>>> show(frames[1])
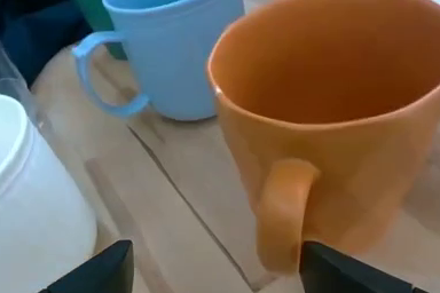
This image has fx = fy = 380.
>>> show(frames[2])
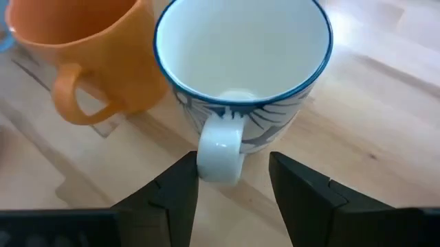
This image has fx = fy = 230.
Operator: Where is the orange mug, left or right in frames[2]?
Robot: left
